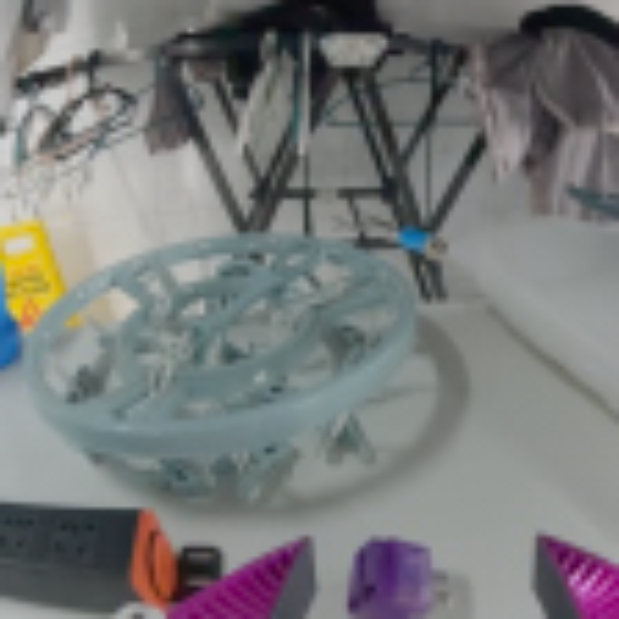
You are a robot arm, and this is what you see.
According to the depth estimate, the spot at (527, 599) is twenty-one centimetres from the camera.
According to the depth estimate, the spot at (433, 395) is thirty-seven centimetres from the camera.
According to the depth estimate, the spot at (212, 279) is forty-six centimetres from the camera.
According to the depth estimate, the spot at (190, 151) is one hundred forty-six centimetres from the camera.
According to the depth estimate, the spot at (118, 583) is nineteen centimetres from the camera.
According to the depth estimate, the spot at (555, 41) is seventy-eight centimetres from the camera.
